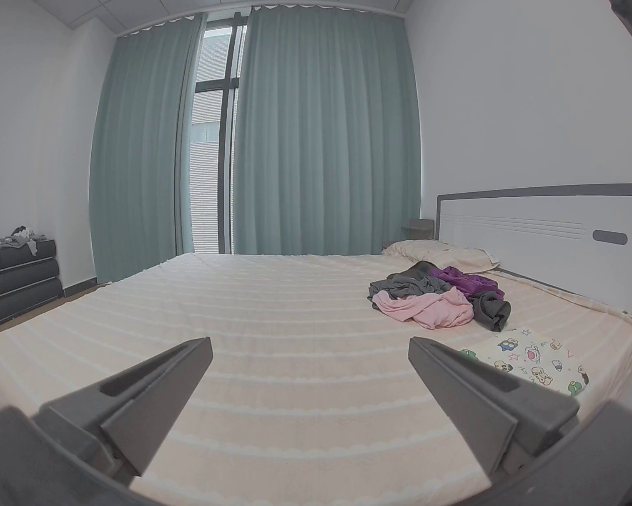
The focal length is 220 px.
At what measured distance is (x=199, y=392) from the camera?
32.1 centimetres

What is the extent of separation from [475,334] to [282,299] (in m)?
0.621

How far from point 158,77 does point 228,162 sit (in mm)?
1234

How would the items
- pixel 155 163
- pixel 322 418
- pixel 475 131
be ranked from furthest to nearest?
pixel 155 163 > pixel 475 131 > pixel 322 418

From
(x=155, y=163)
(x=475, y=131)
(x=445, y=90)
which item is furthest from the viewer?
(x=155, y=163)

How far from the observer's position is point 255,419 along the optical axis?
28.4 centimetres

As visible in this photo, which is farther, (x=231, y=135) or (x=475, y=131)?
(x=231, y=135)

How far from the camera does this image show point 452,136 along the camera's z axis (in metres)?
1.303

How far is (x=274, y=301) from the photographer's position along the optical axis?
2.470 ft

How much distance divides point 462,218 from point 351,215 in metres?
0.880

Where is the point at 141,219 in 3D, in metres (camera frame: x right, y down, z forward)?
(-1.639, -0.288, 1.655)

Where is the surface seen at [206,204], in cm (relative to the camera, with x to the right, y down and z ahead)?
(-98.3, -42.9, 177.4)

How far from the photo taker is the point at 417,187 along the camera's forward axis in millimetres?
1854

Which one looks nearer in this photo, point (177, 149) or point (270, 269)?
point (270, 269)

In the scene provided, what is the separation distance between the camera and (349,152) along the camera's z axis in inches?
67.70

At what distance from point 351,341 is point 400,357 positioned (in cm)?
12.4

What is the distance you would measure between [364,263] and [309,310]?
27.47 inches

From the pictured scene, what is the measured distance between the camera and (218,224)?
181.8 centimetres

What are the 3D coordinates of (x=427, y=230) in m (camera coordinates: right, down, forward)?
(0.935, -0.183, 1.698)

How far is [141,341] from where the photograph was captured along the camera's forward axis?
16.91 inches

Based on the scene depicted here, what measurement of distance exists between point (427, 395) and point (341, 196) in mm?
1633

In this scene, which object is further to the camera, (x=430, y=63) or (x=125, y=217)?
(x=125, y=217)

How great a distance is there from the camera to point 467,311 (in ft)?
1.852
